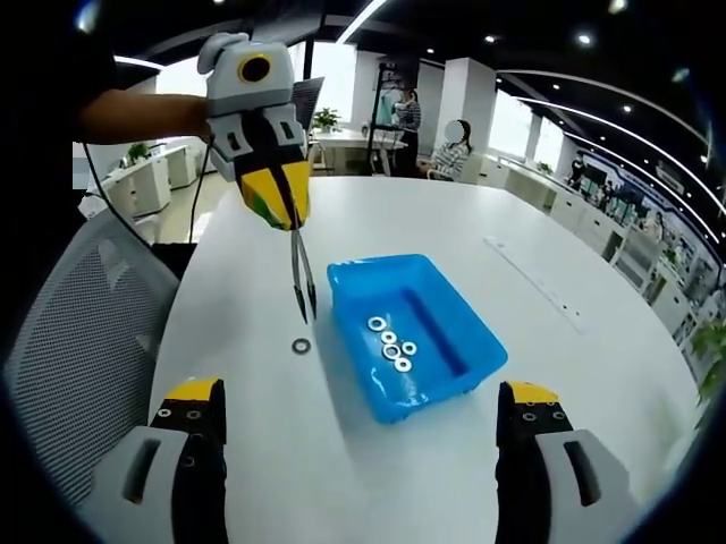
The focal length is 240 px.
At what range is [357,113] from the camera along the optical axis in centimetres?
354.8

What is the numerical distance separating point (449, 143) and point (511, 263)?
193.2cm

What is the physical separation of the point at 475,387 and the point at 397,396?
0.080 meters

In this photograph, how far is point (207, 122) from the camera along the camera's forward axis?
0.137 m

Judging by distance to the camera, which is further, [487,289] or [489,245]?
[489,245]

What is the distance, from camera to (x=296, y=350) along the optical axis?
0.224 meters

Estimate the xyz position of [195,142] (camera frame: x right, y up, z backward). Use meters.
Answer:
(-2.985, 2.385, -2.939)

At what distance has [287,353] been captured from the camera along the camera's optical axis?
0.221 meters

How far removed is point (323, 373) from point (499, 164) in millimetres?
3393

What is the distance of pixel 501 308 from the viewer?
30.2 cm

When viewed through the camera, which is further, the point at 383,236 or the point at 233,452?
the point at 383,236

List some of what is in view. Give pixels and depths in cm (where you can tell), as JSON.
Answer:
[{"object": "tweezers", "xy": [311, 295]}, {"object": "container", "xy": [455, 341], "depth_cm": 23.5}, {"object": "washer", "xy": [302, 346], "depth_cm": 22.9}]

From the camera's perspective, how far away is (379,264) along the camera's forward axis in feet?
0.905

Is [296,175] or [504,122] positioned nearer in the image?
[296,175]

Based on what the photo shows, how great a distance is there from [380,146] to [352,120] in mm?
2280

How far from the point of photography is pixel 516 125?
145.31 inches

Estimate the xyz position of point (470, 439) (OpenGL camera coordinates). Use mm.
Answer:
(92, -142, -160)

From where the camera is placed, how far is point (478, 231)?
0.505 m
